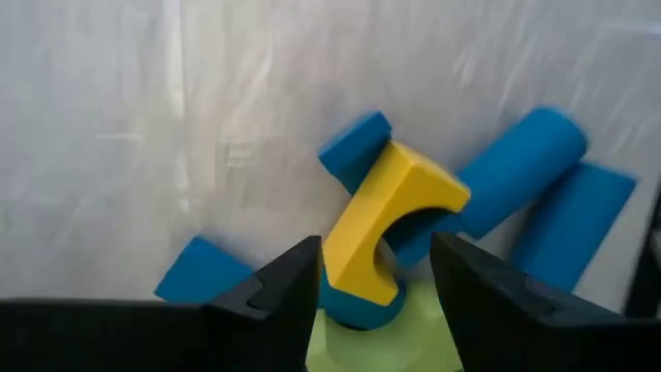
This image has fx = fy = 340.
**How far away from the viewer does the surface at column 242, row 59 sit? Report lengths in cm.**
14.2

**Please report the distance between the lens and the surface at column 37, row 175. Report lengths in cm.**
14.6

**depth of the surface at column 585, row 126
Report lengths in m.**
0.162

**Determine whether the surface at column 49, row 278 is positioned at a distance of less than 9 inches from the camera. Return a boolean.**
true

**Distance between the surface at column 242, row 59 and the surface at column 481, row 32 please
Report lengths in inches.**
4.2

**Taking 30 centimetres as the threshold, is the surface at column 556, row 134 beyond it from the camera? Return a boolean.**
false

